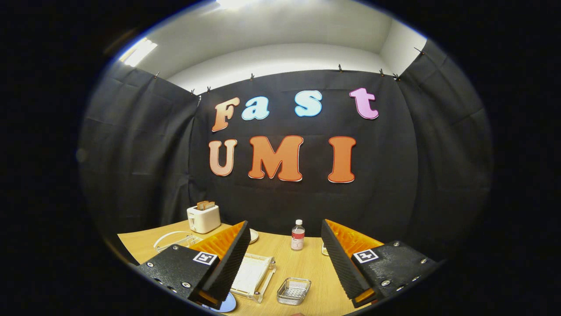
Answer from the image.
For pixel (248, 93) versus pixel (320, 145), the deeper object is pixel (248, 93).
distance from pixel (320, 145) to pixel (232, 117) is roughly 0.702 m
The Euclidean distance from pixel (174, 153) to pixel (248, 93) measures 0.862 m.
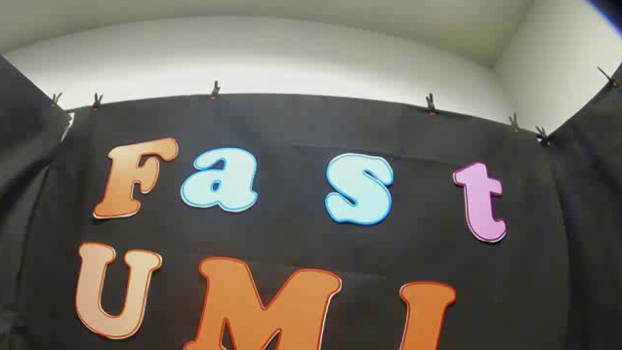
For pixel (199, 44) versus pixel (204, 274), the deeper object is pixel (199, 44).
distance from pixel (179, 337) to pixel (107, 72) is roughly 1.436 m
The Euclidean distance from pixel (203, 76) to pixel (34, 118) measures 0.711 m.
